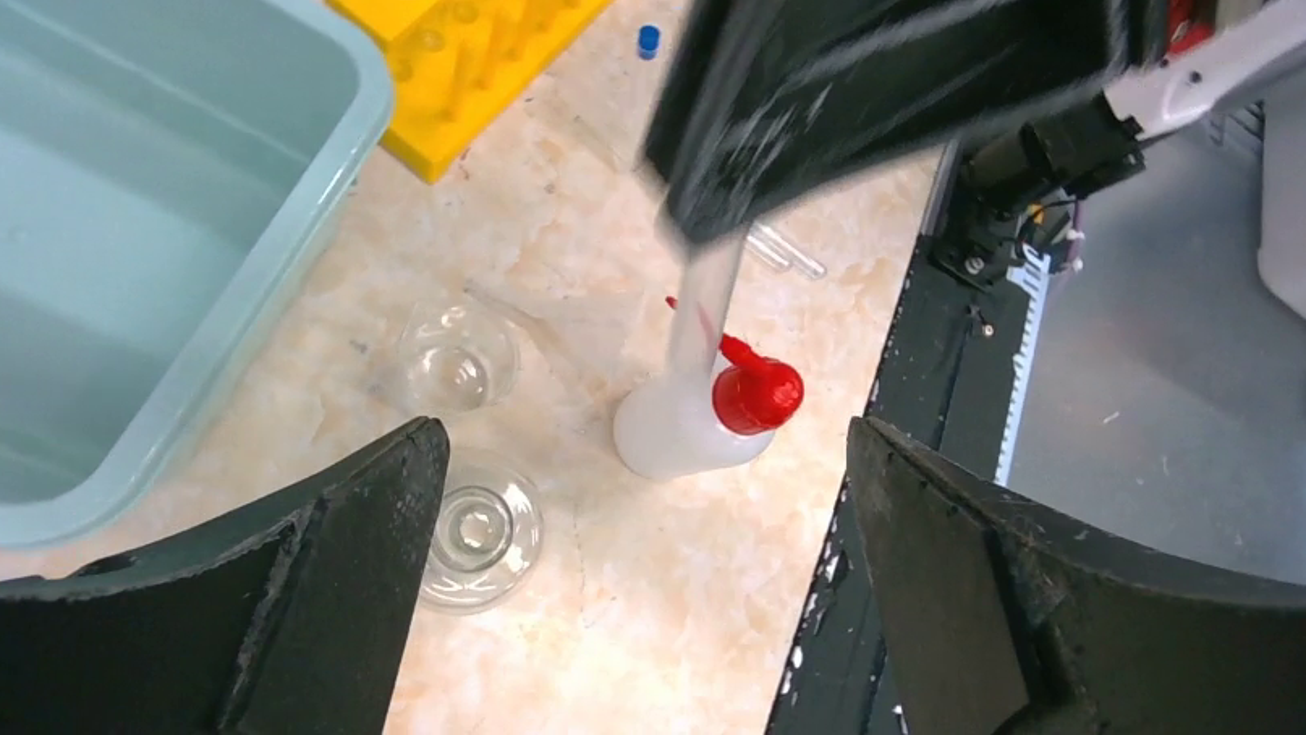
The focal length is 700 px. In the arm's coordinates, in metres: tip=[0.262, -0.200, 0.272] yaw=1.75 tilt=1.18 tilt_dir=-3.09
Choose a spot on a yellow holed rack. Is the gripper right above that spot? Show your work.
Yellow holed rack: at (468, 78)
Spot straight below the gripper: (509, 511)
Gap right in the image ≈ -0.043 m
Gap up in the image ≈ 0.232 m
Image right, in the arm's axes = (cos(yaw), sin(yaw)) = (cos(1.75), sin(1.75)) = (-0.178, 0.984)
Image up, in the arm's axes = (-sin(yaw), cos(yaw)) = (-0.984, -0.178)
Move = gap right × image right + gap up × image up = -0.043 × (-0.178, 0.984) + 0.232 × (-0.984, -0.178) = (-0.221, -0.084) m
Goal = tip + move = (0.262, -0.200) + (-0.221, -0.084) = (0.041, -0.284) m
Length of the move = √((-0.221)² + (-0.084)²) = 0.236 m
Lined up (within 0.02 m)? 0.236 ≥ 0.02, so no
